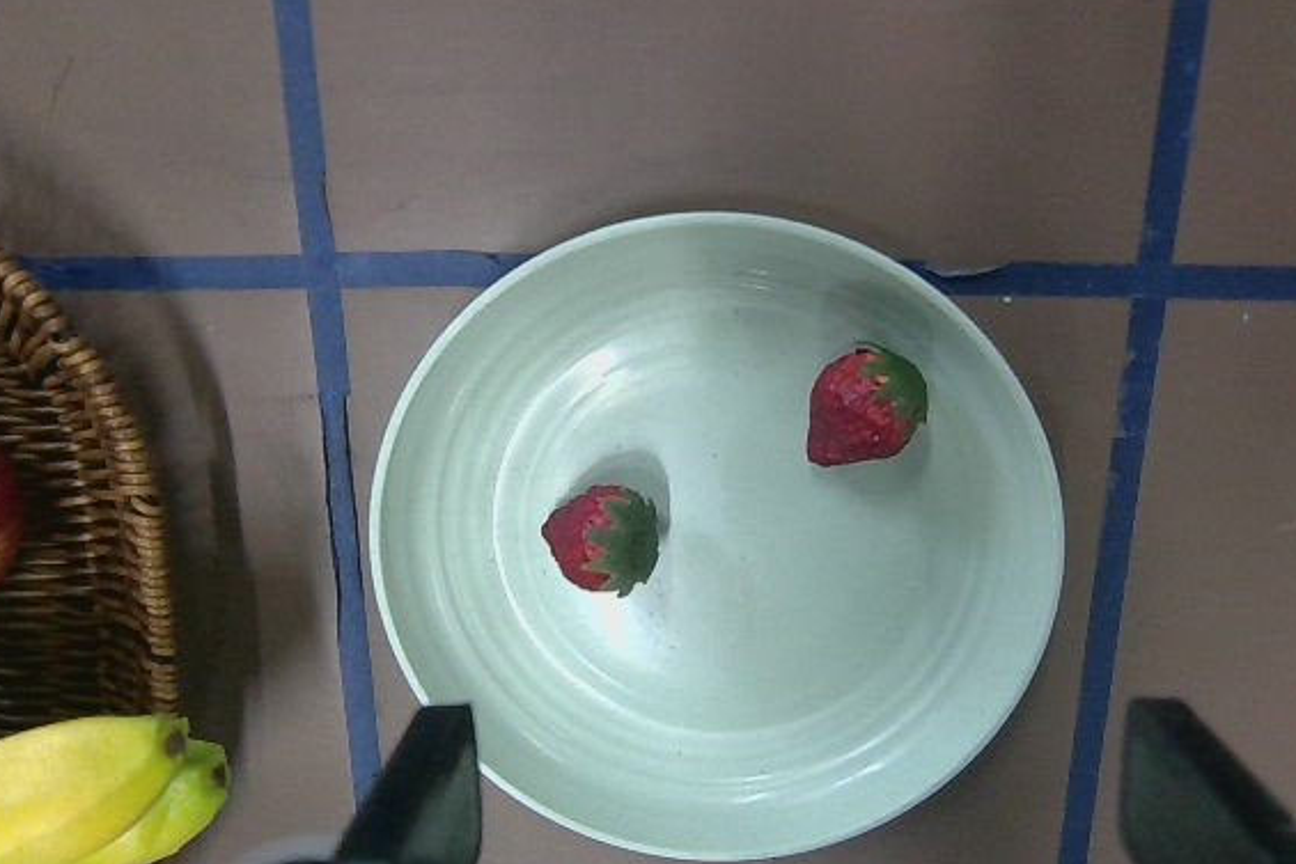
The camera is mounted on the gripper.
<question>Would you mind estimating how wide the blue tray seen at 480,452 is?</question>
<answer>I can't tell, because I don't see any blue tray.</answer>
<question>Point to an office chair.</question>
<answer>This image doesn't seem to have an office chair in it.</answer>
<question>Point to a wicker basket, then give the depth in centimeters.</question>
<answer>81,514, 32.4 cm</answer>
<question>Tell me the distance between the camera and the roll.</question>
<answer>No roll in view, so I can't say.</answer>
